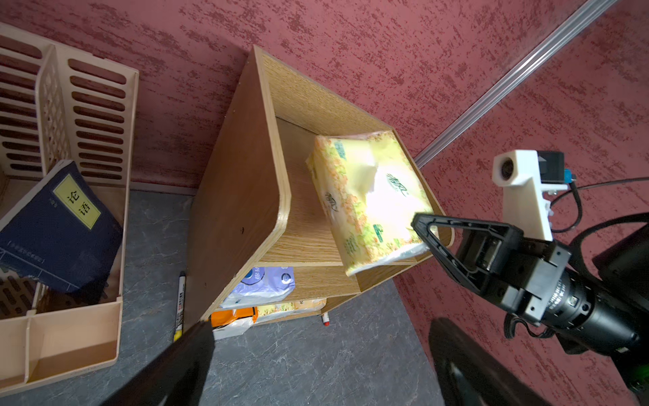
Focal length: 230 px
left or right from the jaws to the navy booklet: Left.
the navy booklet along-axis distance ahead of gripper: 7.8 inches.
